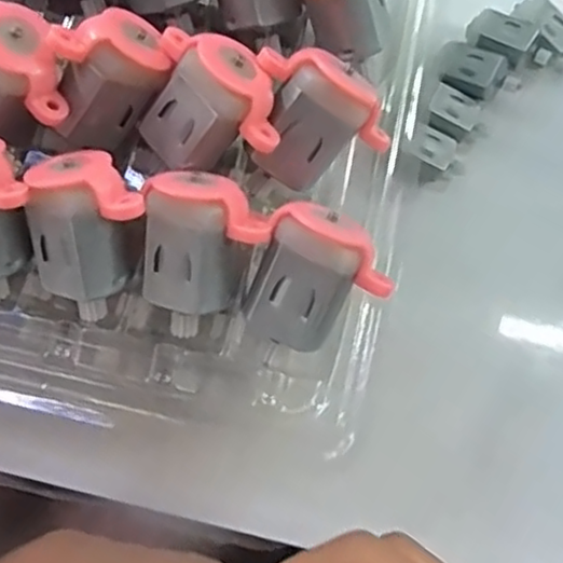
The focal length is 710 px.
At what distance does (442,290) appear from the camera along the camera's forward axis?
287mm

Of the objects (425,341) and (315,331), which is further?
(425,341)

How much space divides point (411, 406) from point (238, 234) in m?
0.162

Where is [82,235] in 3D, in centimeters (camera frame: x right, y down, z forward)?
(-4.0, -0.9, 14.0)

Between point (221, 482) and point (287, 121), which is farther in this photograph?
point (221, 482)

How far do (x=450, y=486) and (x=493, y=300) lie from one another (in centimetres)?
7.2

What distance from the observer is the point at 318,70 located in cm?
14.4

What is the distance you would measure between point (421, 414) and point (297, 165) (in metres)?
0.158

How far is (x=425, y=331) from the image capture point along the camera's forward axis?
0.286m

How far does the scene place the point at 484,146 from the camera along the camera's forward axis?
0.293 metres

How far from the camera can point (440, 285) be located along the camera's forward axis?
287 mm

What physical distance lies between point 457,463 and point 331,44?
0.180 metres

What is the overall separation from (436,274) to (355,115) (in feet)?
0.489

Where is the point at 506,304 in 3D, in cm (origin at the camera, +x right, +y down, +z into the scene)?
(8.8, 0.8, 28.5)

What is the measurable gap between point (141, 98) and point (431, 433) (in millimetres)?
185

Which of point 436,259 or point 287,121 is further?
point 436,259

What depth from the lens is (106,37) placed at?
138 millimetres

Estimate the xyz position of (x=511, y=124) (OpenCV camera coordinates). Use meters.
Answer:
(0.096, -0.066, 0.293)

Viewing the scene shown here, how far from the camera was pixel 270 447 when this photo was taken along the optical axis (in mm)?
276

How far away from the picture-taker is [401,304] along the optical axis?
28.7 cm

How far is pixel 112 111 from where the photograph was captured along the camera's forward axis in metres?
0.151
